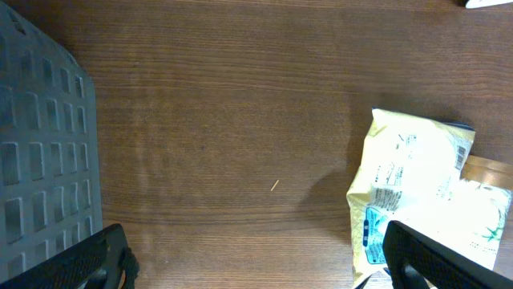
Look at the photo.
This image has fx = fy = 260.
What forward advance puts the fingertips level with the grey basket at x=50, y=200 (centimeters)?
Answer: Roughly 10.3cm.
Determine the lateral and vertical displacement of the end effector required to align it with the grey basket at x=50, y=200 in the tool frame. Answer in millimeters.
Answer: Left by 174mm; down by 65mm.
